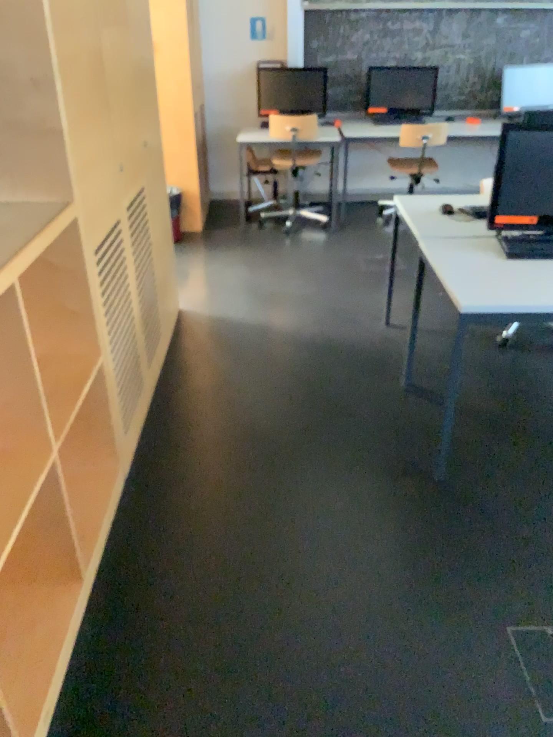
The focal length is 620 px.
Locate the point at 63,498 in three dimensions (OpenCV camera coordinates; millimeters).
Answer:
(-602, 391, 1767)

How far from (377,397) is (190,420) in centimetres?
87

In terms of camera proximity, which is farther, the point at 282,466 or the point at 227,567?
the point at 282,466

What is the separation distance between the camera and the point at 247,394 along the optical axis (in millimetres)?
2934

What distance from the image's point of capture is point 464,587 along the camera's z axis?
6.31ft

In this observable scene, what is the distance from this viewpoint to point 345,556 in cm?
204

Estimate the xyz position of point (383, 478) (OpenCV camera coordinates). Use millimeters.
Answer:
(413, 451, 2387)

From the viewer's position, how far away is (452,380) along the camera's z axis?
219 centimetres

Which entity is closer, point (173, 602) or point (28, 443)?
point (28, 443)

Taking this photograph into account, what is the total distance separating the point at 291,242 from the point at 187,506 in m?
3.14

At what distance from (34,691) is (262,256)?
354 centimetres

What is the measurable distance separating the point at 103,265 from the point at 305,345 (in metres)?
1.45

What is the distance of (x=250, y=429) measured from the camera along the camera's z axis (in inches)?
106

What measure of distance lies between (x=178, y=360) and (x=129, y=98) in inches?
49.7

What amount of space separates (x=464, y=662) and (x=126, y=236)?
1.97 metres

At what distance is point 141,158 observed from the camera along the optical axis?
294cm

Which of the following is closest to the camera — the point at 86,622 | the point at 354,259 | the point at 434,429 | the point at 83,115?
the point at 86,622

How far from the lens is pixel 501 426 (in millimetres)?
2676

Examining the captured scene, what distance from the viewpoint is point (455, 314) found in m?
2.05

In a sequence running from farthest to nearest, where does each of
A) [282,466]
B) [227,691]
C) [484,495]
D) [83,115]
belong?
[282,466] > [484,495] > [83,115] > [227,691]

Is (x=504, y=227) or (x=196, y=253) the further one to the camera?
(x=196, y=253)

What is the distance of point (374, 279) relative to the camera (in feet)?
13.9

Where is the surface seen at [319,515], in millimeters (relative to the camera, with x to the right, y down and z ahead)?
(157, 549, 2207)
